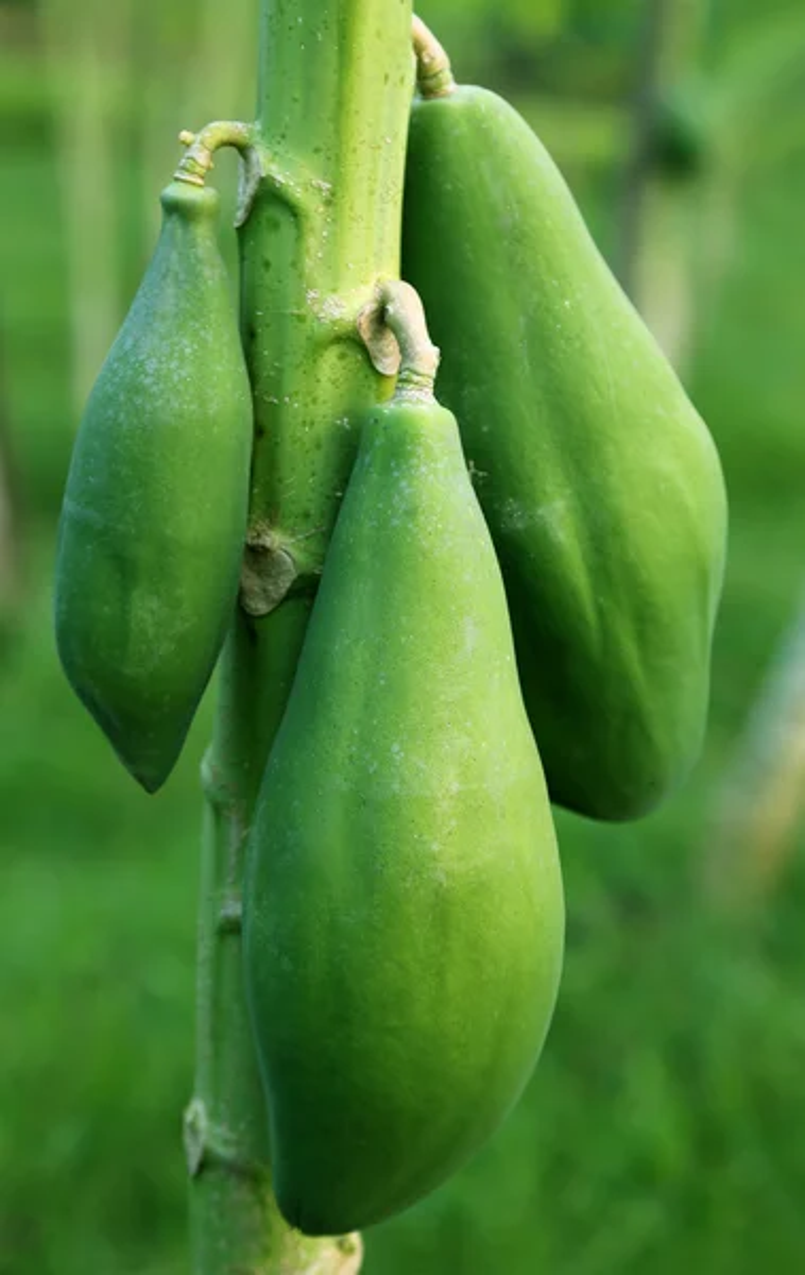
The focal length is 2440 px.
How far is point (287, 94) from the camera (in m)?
0.642
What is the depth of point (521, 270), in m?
0.690
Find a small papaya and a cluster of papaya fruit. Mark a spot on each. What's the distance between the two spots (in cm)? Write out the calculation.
Small papaya: at (398, 853), depth ≈ 62.0 cm
Cluster of papaya fruit: at (415, 644), depth ≈ 62.7 cm
Offset across the image ≈ 5.3 cm
Depth offset = 62.7 − 62.0 = 0.7 cm
Total distance = √(offset across the image² + depth offset²) = √(5.3² + 0.7²) = 5.3 cm
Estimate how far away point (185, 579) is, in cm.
63.8
